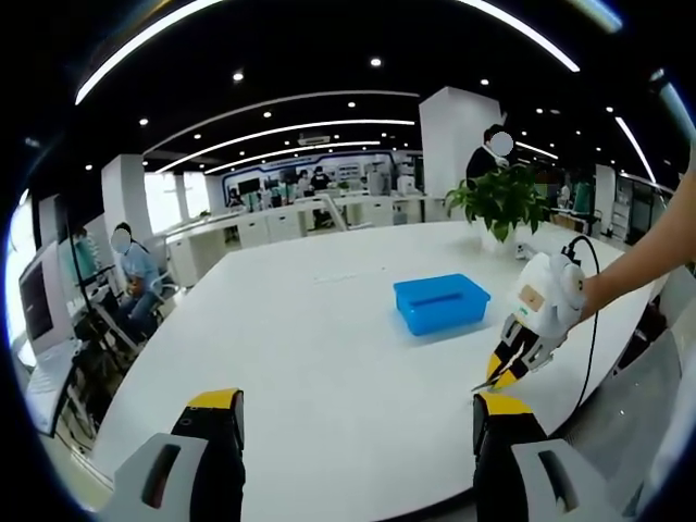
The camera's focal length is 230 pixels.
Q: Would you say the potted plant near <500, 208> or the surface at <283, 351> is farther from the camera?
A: The potted plant near <500, 208>.
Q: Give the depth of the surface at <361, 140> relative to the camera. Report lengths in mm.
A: ~4778 millimeters.
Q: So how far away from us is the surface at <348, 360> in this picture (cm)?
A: ~35.6 centimeters.
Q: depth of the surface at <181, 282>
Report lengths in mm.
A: ~2407 millimeters.
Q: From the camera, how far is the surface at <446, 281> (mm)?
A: ~488 millimeters.
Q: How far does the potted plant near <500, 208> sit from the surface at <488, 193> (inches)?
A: ~3.8 inches.
